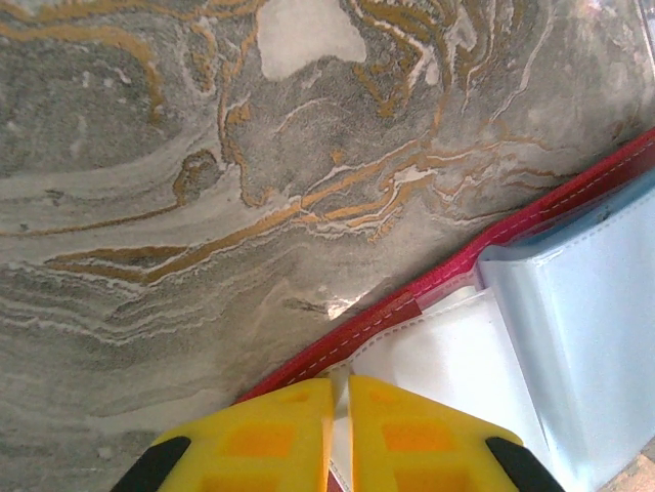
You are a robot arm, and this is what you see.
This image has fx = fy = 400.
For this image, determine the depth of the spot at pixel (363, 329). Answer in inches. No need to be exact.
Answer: around 4 inches
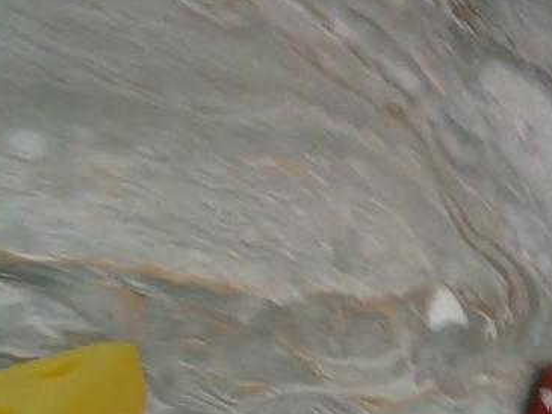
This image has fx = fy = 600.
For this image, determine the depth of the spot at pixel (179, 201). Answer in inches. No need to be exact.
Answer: around 9 inches
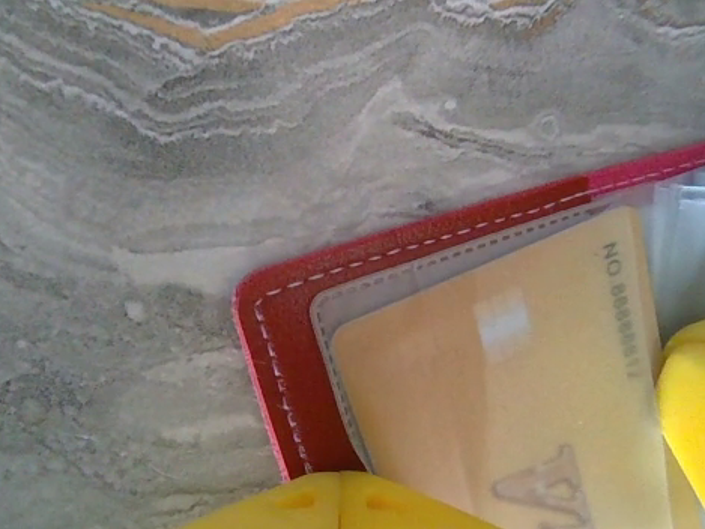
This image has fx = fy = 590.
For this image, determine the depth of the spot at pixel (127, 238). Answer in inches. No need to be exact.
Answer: around 3 inches
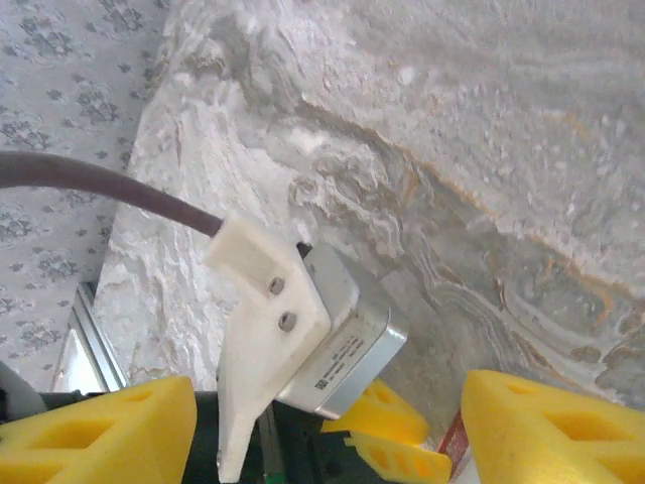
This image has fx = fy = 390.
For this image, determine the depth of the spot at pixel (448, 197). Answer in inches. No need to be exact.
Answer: around 8 inches
